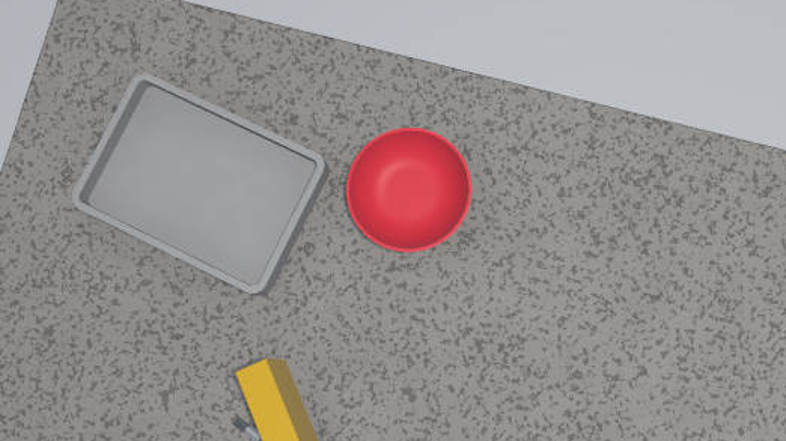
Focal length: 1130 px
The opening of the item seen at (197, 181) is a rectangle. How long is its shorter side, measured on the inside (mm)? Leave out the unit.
140
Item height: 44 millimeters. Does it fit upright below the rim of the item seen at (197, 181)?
no
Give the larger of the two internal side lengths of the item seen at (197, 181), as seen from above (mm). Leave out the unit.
207
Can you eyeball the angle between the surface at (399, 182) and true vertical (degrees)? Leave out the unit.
90
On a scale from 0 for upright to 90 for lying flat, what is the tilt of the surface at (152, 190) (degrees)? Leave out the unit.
90
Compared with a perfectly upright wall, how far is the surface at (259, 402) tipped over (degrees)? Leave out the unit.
90
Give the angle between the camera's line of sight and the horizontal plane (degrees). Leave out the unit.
80
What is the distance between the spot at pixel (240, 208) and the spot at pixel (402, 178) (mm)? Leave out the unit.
169
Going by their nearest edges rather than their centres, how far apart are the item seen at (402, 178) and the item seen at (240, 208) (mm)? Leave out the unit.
25
